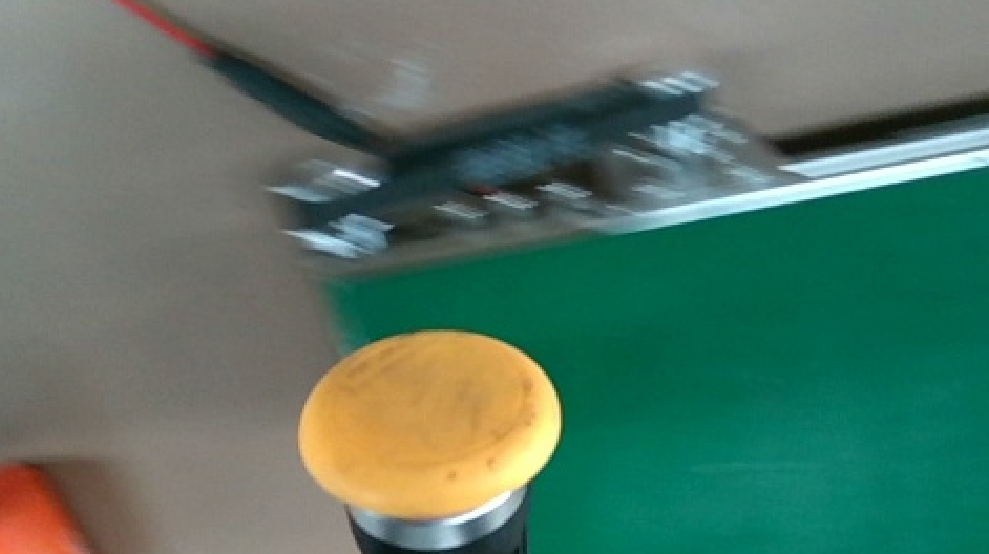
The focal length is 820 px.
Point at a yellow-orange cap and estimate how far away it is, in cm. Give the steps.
Pixel: (429, 422)
Edge pixels: (301, 425), (559, 425)
Apparent size = 559 - 301 = 258 px
Real size ≈ 3.8 cm
Distance from the camera = focal length · real size / apparent size = 820 · 3.8 / 258 = 12.1 cm
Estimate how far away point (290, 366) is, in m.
0.318
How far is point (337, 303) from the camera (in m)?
0.229
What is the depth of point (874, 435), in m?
0.249
